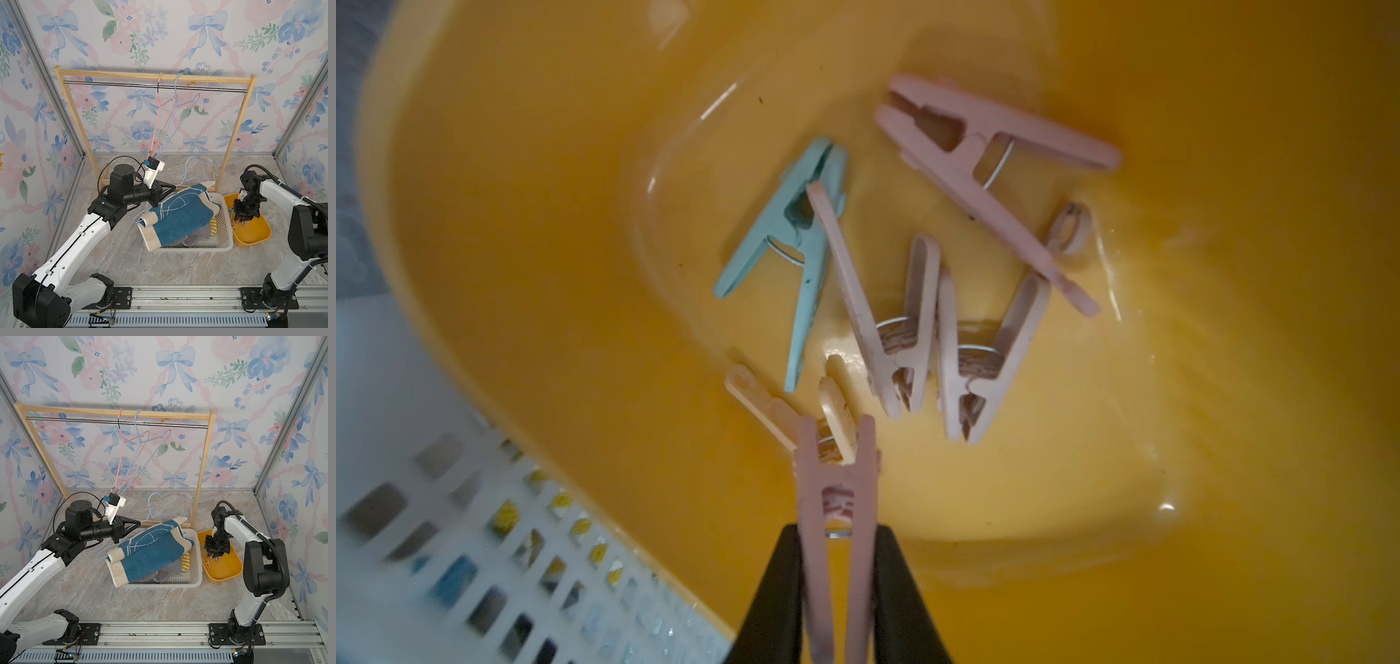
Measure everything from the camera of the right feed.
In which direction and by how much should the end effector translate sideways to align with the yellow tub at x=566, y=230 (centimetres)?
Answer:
Left by 8 cm.
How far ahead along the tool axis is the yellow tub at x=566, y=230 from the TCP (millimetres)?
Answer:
40 mm.
